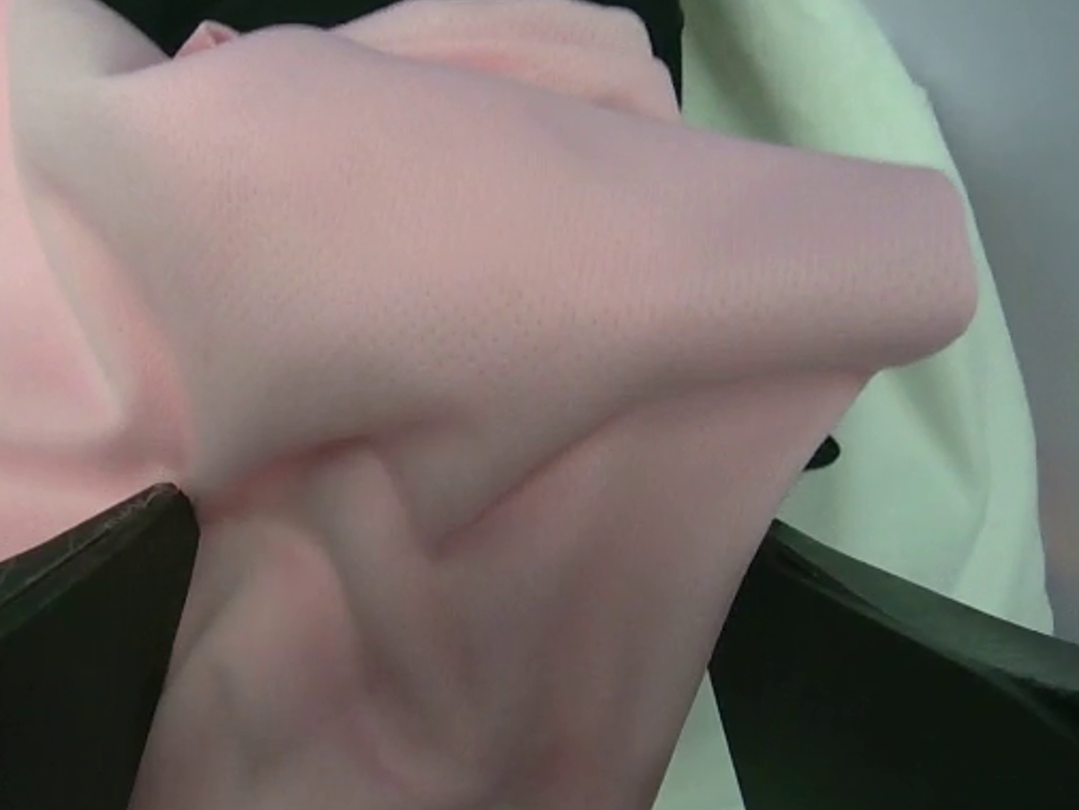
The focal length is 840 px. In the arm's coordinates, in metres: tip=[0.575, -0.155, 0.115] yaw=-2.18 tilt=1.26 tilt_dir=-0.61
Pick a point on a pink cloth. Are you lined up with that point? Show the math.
Pink cloth: at (486, 347)
Spot straight below the gripper: (430, 505)
Gap right in the image ≈ 0.007 m
Gap up in the image ≈ 0.002 m
Image right, in the arm's axes = (cos(yaw), sin(yaw)) = (cos(-2.18), sin(-2.18)) = (-0.572, -0.820)
Image up, in the arm's axes = (-sin(yaw), cos(yaw)) = (0.820, -0.572)
Move = gap right × image right + gap up × image up = 0.007 × (-0.572, -0.820) + 0.002 × (0.820, -0.572) = (-0.002, -0.007) m
Target = tip + move = (0.575, -0.155) + (-0.002, -0.007) = (0.573, -0.162) m
Distance to move = √((-0.002)² + (-0.007)²) = 0.007 m
Lined up (within 0.02 m)? 0.007 < 0.02, so yes
